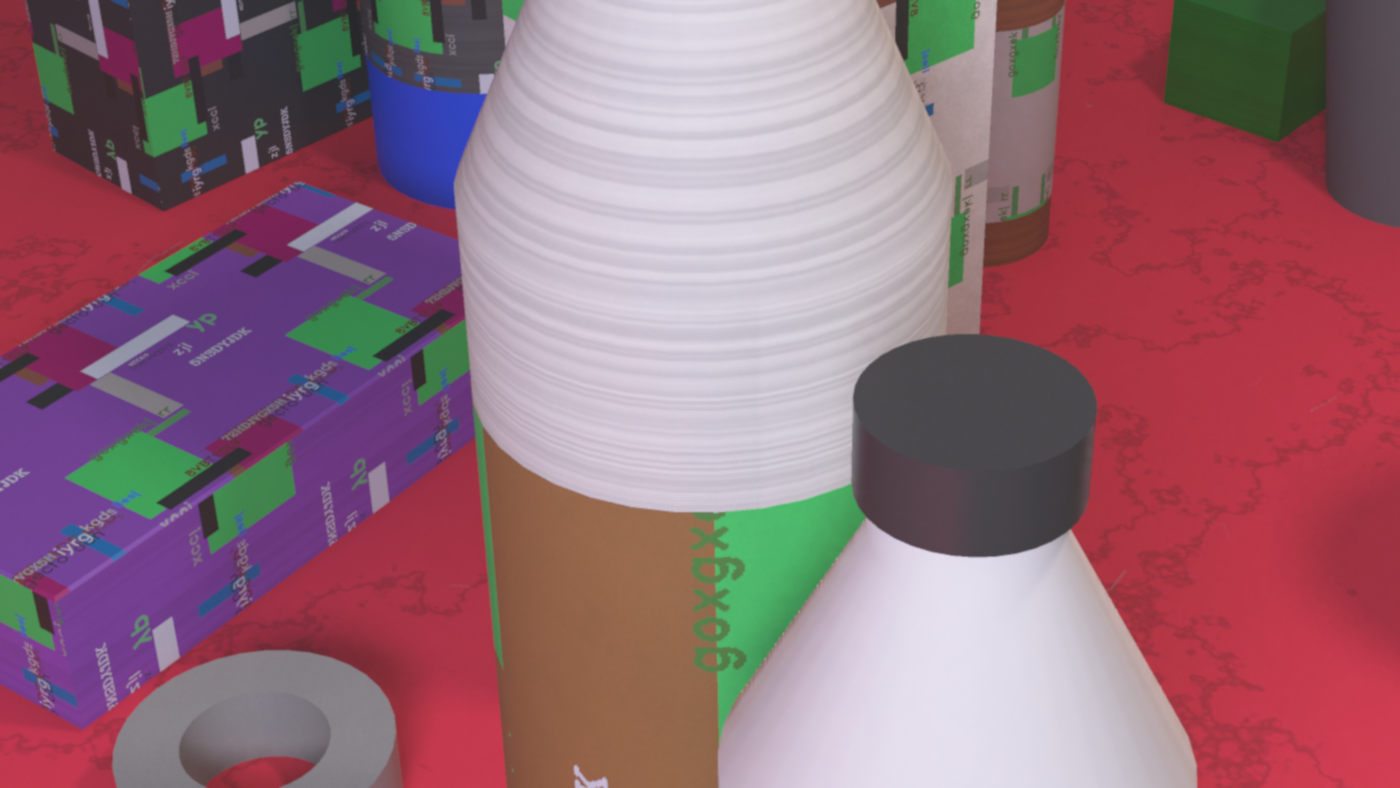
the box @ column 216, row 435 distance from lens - 57.2cm
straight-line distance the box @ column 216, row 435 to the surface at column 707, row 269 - 26.4cm
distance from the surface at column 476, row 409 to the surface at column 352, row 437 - 21.6cm
